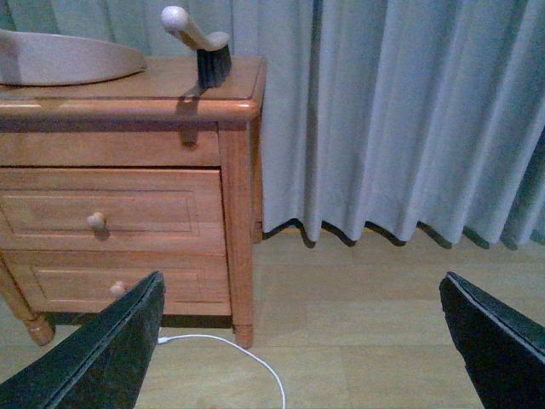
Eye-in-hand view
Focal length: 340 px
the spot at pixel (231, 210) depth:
0.490 meters
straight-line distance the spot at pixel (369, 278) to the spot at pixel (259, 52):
0.651 meters
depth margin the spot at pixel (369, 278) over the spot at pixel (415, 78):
0.166 meters
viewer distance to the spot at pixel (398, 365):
0.710 meters
